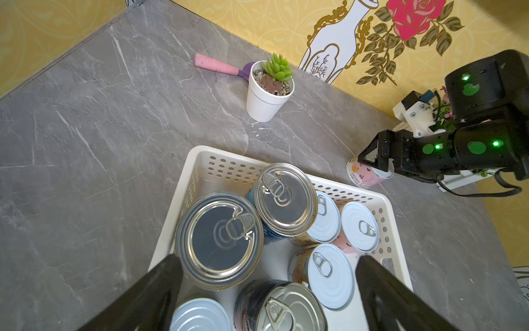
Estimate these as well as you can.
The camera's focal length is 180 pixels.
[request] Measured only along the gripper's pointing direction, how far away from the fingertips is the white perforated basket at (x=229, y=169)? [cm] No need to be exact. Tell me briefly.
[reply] Around 19 centimeters to go.
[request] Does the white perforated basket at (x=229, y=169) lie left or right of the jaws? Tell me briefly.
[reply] Left.
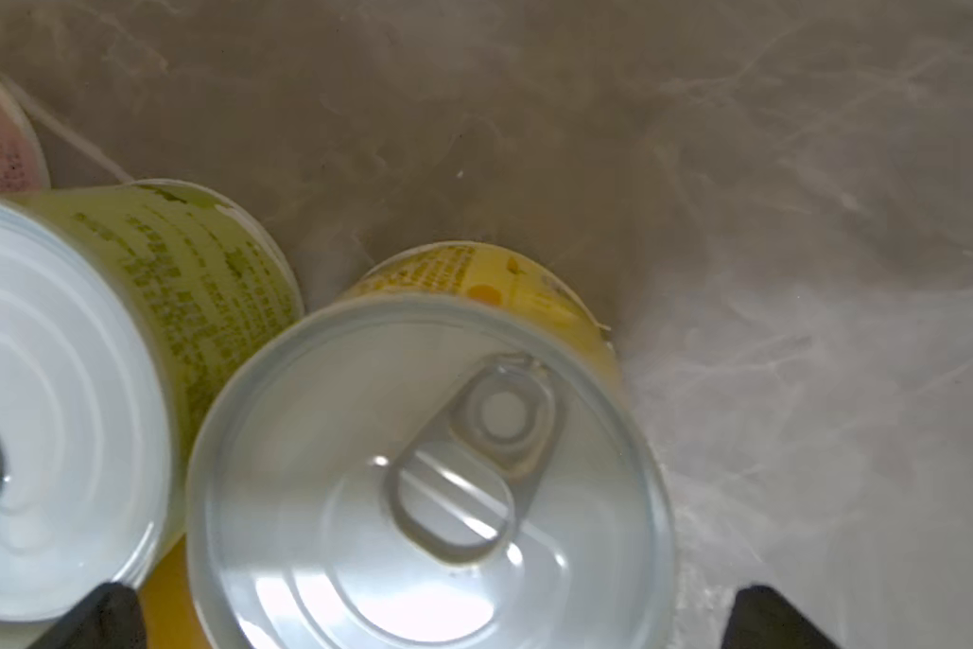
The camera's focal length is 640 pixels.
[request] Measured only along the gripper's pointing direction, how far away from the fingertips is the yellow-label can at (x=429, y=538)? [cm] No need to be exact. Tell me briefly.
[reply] Around 1 centimeter to go.
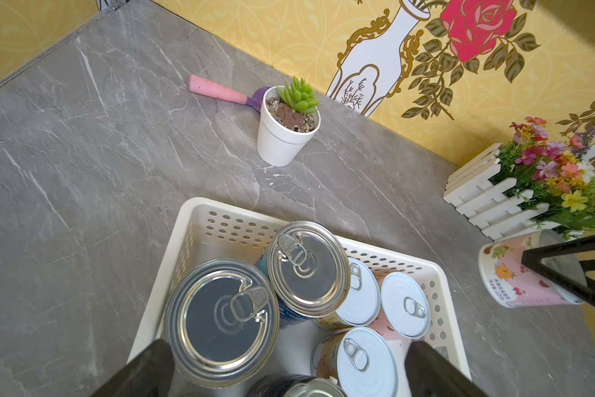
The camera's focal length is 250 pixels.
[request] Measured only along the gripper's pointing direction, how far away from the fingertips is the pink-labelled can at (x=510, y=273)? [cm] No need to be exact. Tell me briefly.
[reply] Around 15 centimeters to go.
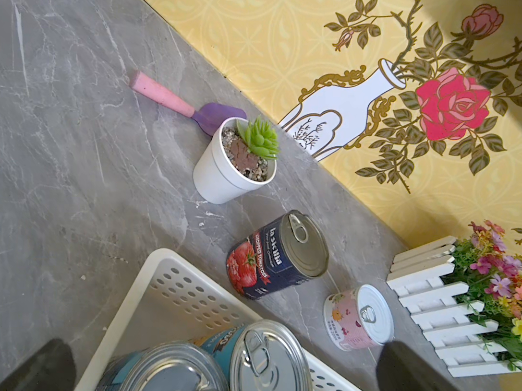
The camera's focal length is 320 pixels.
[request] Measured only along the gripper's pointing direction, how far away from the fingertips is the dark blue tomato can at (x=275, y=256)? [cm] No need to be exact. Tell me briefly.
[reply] Around 21 centimeters to go.
